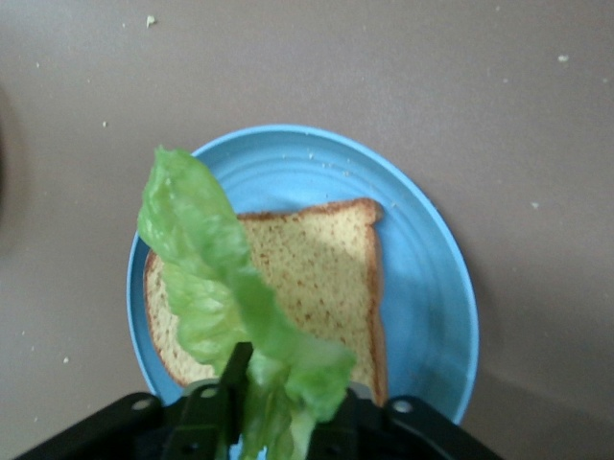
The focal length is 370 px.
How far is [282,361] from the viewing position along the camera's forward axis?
4.94 inches

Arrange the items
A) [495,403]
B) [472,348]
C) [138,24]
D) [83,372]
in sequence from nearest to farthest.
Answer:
[472,348] → [495,403] → [138,24] → [83,372]

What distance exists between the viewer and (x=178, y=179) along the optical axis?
14.2cm

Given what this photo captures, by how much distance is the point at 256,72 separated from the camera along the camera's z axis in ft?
0.698

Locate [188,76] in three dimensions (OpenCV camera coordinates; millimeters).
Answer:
(-75, -97, 230)

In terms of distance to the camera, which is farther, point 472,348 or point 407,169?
point 407,169

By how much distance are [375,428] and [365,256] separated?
82 mm

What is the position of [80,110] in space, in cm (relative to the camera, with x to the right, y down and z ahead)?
(-16.6, -8.8, 26.7)

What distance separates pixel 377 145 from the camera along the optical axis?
0.191m

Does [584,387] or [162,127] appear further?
[162,127]

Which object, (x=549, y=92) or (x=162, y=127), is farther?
(x=162, y=127)

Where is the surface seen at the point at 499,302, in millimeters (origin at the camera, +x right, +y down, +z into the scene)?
(91, 34, 177)

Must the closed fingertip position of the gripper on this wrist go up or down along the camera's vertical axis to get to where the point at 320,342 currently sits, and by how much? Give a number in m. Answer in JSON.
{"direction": "up", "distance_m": 0.019}

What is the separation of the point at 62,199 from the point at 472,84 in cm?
29.0

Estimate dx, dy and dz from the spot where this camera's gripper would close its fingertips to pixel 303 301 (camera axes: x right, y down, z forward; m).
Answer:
(0.008, -0.026, 0.017)

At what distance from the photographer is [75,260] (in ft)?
0.924

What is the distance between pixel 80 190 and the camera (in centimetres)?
27.4

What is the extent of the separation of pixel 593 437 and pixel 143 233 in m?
0.219

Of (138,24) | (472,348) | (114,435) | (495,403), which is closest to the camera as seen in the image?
(114,435)

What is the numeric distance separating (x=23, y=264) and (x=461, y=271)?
13.23 inches

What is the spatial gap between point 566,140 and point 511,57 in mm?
44

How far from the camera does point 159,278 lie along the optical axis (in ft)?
0.715

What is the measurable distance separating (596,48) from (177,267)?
0.201 meters

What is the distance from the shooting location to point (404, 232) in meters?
0.178

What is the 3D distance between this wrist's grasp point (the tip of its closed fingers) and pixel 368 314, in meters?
0.045

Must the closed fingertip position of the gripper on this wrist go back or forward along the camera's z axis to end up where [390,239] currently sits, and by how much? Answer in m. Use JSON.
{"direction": "forward", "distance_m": 0.019}

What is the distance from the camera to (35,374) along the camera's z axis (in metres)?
0.312
